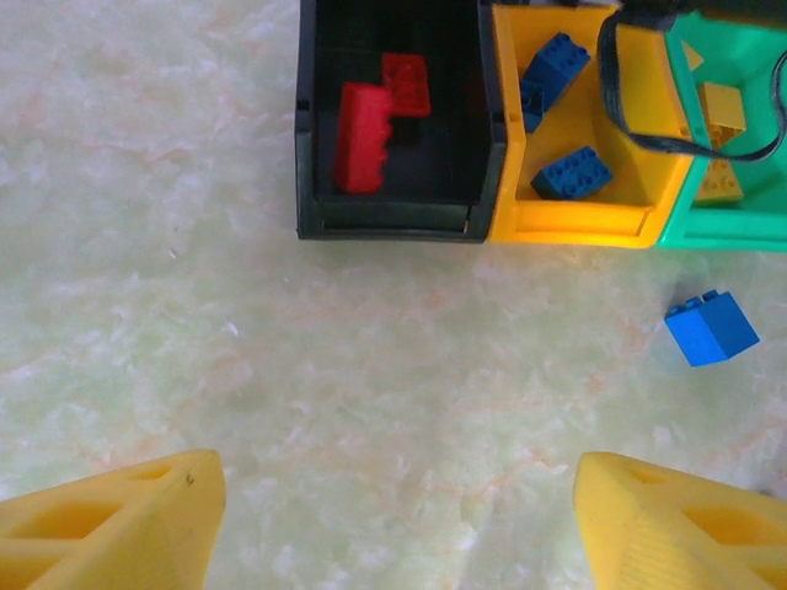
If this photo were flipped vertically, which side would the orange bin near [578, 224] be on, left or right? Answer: Right
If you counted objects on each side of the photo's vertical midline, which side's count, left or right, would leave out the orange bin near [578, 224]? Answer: Left
